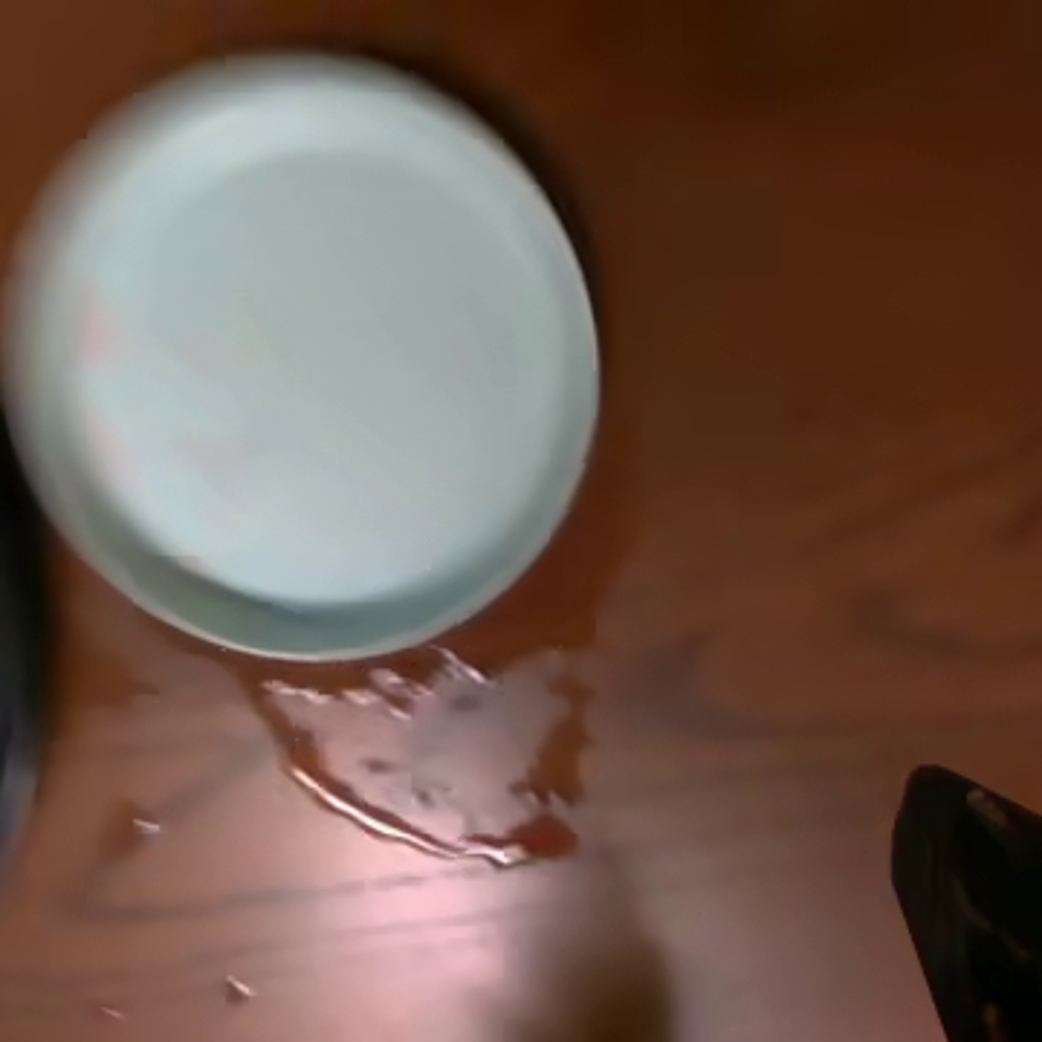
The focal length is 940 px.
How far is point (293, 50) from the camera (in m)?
0.308
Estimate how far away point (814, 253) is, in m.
0.298
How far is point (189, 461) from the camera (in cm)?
32.7
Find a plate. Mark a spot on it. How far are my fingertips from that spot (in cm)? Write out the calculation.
Where the fingertips would meet: at (400, 862), depth ≈ 9.5 cm
Plate: at (305, 328), depth ≈ 31.5 cm
Ahead = object depth - fingertip depth = 31.5 - 9.5 = 22.0 cm
Right of the fingertips ≈ -3.2 cm
Down from the fingertips ≈ -9.8 cm
Distance = sqrt(ahead^2 + right^2 + down^2) = sqrt(22.0^2 + (-3.2)^2 + (-9.8)^2) = 24.3 cm
